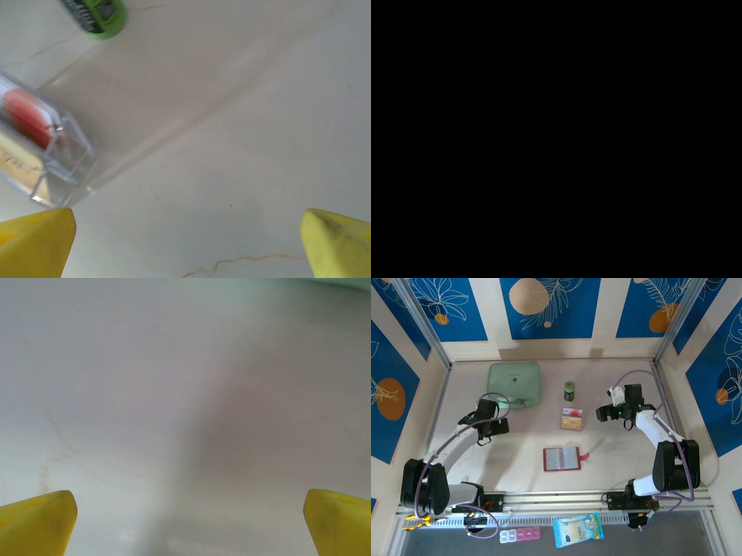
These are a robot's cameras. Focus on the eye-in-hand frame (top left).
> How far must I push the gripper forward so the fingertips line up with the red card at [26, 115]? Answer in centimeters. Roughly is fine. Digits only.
8
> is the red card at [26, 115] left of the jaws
Yes
